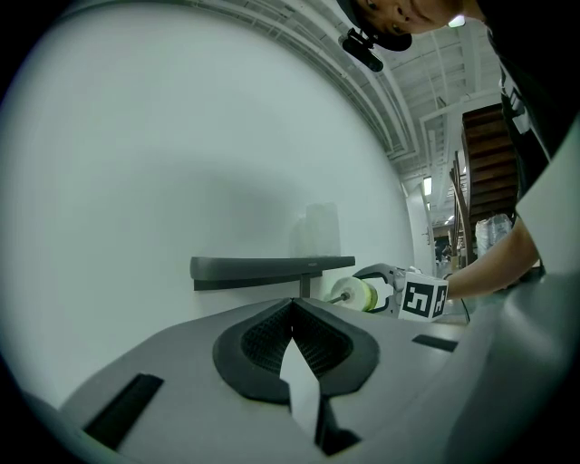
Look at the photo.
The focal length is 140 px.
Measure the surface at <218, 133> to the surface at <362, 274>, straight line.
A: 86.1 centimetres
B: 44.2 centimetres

B

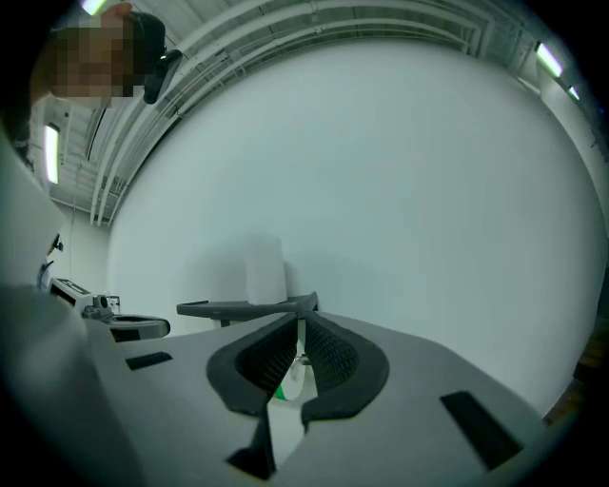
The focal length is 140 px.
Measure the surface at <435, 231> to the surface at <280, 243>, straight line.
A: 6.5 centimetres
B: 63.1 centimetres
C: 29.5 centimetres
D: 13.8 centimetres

C

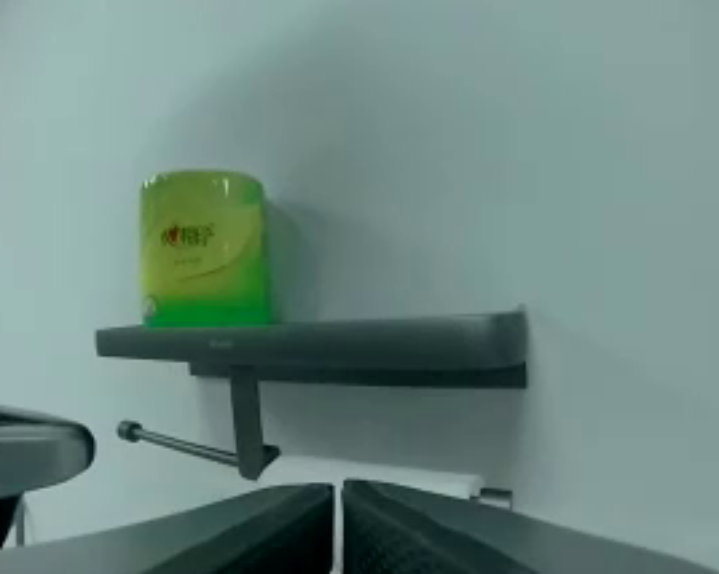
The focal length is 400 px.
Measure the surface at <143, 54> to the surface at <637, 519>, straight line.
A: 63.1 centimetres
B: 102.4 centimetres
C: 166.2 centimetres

A

